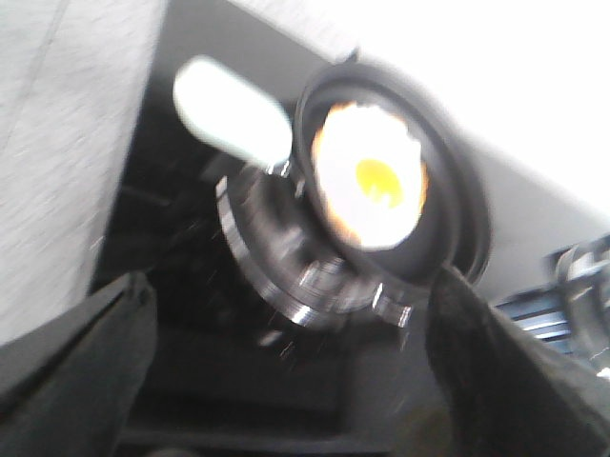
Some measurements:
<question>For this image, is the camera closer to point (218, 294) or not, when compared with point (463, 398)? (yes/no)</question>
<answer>no</answer>
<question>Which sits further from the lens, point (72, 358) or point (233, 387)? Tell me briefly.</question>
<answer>Comparing how far point (233, 387) and point (72, 358) are from the camera, the farther is point (233, 387).</answer>
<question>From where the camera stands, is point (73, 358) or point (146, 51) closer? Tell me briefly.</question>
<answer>Of point (146, 51) and point (73, 358), the one nearer the lens is point (73, 358).</answer>
